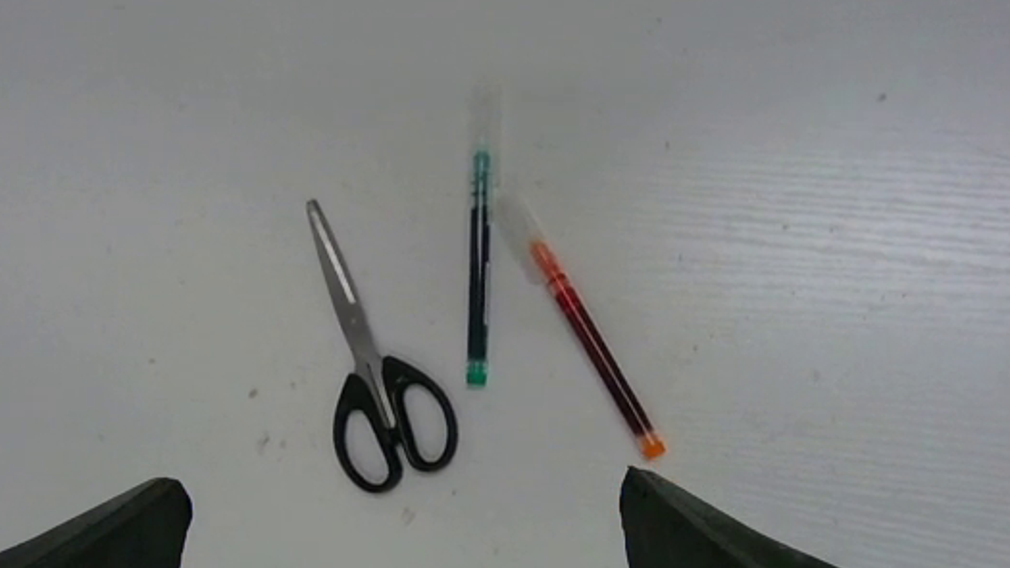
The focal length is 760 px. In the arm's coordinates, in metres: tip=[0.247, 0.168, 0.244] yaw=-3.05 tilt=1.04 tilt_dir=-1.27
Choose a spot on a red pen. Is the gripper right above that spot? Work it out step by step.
Red pen: at (516, 222)
Spot straight below the gripper: (578, 489)
Offset right in the picture ≈ -0.024 m
Offset up in the picture ≈ 0.126 m
Picture right, in the arm's axes = (cos(yaw), sin(yaw)) = (cos(-3.05), sin(-3.05)) = (-0.996, -0.091)
Picture up, in the arm's axes = (-sin(yaw), cos(yaw)) = (0.091, -0.996)
Move = offset right × picture right + offset up × picture up = -0.024 × (-0.996, -0.091) + 0.126 × (0.091, -0.996) = (0.035, -0.123) m
Target = tip + move = (0.247, 0.168) + (0.035, -0.123) = (0.282, 0.045) m
Length of the move = √(0.035² + (-0.123)²) = 0.128 m
Lined up (within 0.02 m)? 0.128 ≥ 0.02, so no
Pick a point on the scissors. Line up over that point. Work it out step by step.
Scissors: at (376, 387)
Spot straight below the gripper: (578, 489)
Offset right in the picture ≈ -0.097 m
Offset up in the picture ≈ 0.051 m
Picture right, in the arm's axes = (cos(yaw), sin(yaw)) = (cos(-3.05), sin(-3.05)) = (-0.996, -0.091)
Picture up, in the arm's axes = (-sin(yaw), cos(yaw)) = (0.091, -0.996)
Move = offset right × picture right + offset up × picture up = -0.097 × (-0.996, -0.091) + 0.051 × (0.091, -0.996) = (0.101, -0.042) m
Target = tip + move = (0.247, 0.168) + (0.101, -0.042) = (0.348, 0.126) m
Length of the move = √(0.101² + (-0.042)²) = 0.109 m
Already lined up (within 0.02 m)? 0.109 ≥ 0.02, so no
